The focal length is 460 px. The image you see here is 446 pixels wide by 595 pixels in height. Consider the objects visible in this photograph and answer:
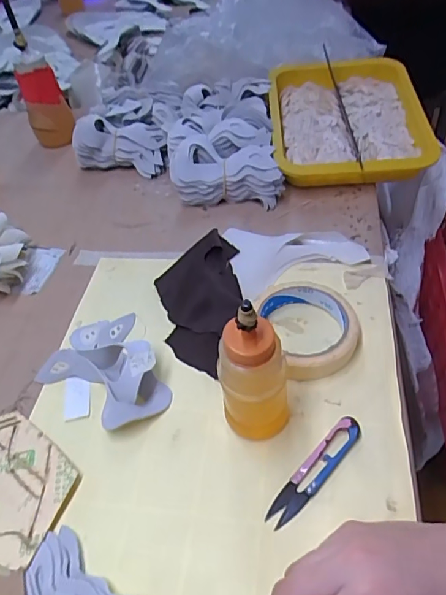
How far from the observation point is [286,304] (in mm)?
461

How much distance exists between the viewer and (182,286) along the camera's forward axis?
0.47m

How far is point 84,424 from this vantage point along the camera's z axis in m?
0.39

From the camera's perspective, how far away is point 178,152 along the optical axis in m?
0.57

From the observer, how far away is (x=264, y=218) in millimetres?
556

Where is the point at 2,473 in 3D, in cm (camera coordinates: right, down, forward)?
(-17.6, 14.1, 36.8)

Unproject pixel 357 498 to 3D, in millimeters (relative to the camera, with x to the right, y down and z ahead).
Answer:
(97, 144, 332)

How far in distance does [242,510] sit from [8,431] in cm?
21.0

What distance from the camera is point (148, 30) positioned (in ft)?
4.19

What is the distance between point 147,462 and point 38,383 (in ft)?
0.45

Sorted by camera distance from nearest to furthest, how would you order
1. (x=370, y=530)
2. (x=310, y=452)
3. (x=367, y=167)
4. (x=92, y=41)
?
(x=370, y=530) → (x=310, y=452) → (x=367, y=167) → (x=92, y=41)

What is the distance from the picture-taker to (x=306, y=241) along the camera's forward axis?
1.670ft

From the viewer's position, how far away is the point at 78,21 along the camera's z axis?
3.947ft

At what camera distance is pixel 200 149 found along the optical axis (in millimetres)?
570

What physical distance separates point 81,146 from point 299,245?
0.34 m

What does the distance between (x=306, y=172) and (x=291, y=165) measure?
2.0 cm

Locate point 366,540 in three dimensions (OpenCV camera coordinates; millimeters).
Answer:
(87, 147, 279)

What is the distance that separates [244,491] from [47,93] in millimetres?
622

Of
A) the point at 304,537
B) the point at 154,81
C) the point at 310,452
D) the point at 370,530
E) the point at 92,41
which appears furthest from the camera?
the point at 92,41

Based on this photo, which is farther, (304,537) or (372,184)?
(372,184)

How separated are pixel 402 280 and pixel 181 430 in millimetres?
492

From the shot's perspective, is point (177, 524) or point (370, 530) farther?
point (177, 524)
